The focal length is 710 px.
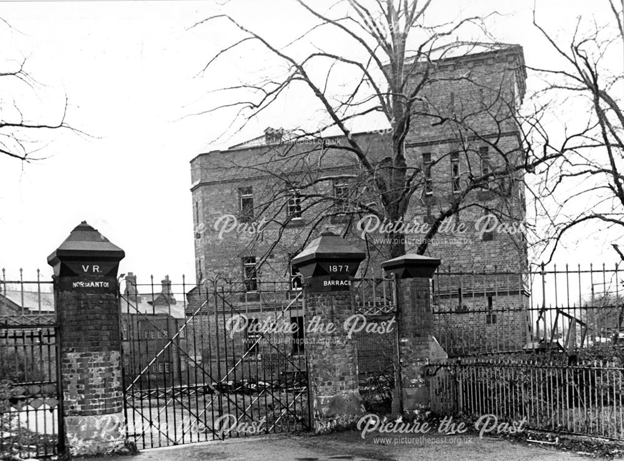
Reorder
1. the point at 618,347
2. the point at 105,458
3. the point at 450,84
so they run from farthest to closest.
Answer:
the point at 450,84, the point at 618,347, the point at 105,458

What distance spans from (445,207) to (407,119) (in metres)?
11.4

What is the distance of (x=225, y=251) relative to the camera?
31422mm

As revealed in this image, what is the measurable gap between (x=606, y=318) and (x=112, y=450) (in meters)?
12.0

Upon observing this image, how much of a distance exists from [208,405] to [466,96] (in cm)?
1421

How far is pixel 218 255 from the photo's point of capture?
31.7 metres

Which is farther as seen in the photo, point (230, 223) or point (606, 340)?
point (230, 223)

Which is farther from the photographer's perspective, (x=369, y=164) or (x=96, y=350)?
(x=369, y=164)

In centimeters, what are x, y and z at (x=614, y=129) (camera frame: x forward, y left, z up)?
(1488, -635, 212)

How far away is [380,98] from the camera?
16.4 m

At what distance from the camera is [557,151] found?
568 inches

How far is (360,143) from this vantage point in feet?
93.2

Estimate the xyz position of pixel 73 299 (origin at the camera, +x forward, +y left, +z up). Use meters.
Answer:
(9.91, 3.32, -0.96)

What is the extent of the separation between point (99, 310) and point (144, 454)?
7.11ft

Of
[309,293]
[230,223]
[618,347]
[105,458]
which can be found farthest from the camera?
[230,223]

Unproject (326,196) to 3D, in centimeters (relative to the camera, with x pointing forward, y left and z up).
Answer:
(1545, -32, 74)

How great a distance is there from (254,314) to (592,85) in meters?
11.7

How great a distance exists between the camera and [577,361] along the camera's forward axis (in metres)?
13.4

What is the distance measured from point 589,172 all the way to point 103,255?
33.0 feet

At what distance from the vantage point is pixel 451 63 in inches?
709

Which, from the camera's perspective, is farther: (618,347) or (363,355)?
(363,355)

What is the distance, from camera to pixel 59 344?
9.87m

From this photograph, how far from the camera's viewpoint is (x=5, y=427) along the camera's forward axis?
955cm
